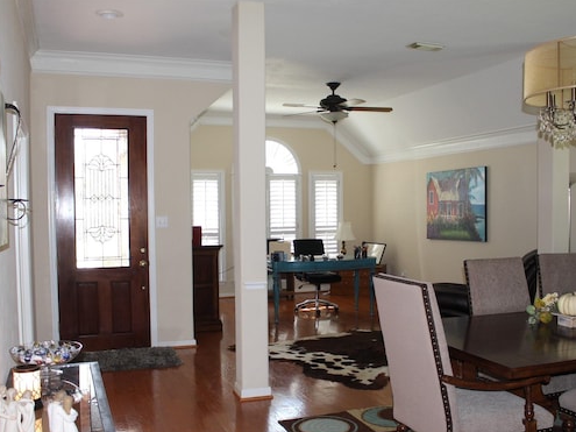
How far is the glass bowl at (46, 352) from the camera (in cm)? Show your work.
Endpoints: (9, 353), (82, 348)
Physical size ≈ 30.9 cm
Size in pixels = √((82 - 9)² + (353 - 348)²) = 73 px
Focal length ≈ 610 px
Depth = focal length × physical size / size in pixels = 610 × 30.9 / 73 = 258.2 cm
